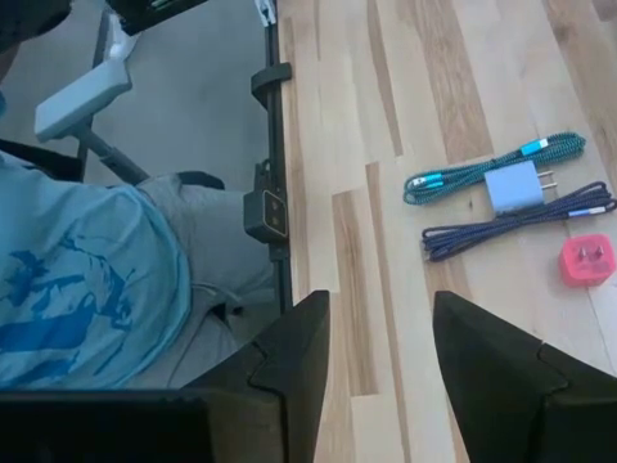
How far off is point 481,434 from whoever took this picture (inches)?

Maybe 3.0 inches.

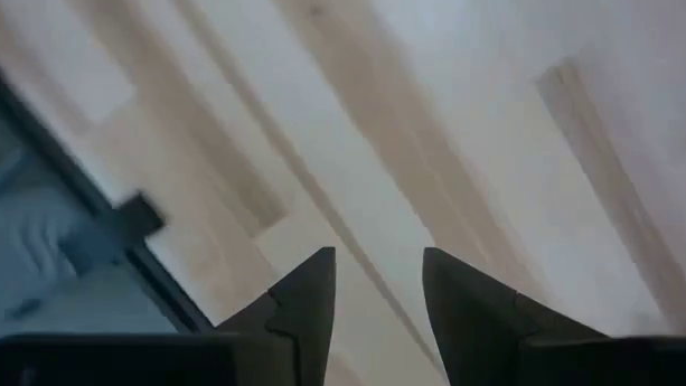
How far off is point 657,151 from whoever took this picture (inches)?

Maybe 7.7 inches.

